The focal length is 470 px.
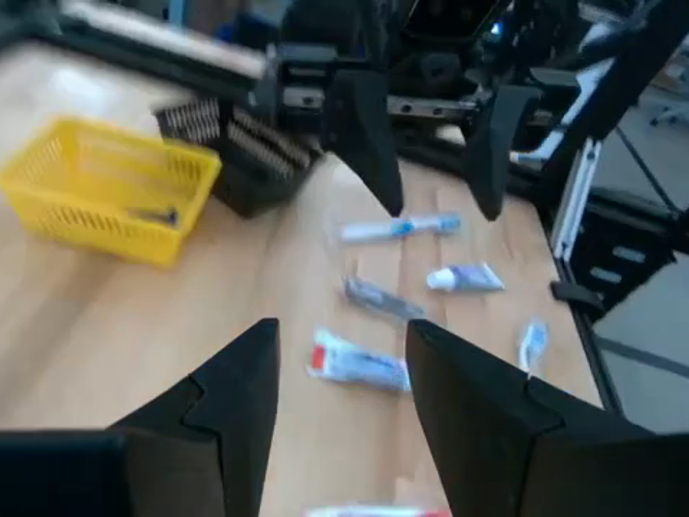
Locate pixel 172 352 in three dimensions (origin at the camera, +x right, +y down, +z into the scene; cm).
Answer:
(-12.7, 6.9, 33.3)

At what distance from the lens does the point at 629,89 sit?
1.851 feet

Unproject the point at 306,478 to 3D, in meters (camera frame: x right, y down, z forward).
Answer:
(-0.025, 0.144, 0.301)

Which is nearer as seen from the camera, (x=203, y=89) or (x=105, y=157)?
(x=105, y=157)

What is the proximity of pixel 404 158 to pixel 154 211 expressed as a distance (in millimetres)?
354

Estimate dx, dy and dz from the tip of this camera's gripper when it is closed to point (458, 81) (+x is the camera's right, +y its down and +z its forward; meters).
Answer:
(0.066, -0.124, 0.170)

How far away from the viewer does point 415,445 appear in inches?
13.54

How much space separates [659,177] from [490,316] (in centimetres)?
346.4

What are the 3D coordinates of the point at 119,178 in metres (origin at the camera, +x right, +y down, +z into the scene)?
(-0.217, -0.077, 0.430)

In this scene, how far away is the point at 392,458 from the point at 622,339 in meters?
1.871

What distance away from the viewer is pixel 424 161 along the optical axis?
0.647 m

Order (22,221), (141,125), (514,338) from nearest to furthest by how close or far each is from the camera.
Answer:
(22,221) < (514,338) < (141,125)

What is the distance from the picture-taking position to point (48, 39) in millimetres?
579

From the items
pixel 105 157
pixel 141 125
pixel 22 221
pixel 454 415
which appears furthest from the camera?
pixel 141 125

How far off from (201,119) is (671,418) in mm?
1839

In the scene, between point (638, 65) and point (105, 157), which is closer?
point (105, 157)

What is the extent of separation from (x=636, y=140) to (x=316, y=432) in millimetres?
4162

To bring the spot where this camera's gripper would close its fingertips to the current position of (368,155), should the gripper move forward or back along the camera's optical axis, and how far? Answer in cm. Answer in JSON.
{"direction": "forward", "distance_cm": 14.7}

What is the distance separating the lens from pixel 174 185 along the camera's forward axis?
435 mm

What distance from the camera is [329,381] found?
1.180 ft

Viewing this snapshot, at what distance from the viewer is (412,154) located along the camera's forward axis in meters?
0.642

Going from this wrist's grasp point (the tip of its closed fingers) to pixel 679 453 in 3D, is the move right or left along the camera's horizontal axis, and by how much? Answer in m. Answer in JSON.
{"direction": "right", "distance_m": 0.027}

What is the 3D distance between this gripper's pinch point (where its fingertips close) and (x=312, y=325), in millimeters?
287

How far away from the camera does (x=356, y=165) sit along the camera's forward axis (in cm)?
27.1

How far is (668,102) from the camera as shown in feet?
14.413

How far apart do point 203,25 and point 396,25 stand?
232.2 centimetres

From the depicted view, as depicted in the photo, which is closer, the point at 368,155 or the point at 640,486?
the point at 640,486
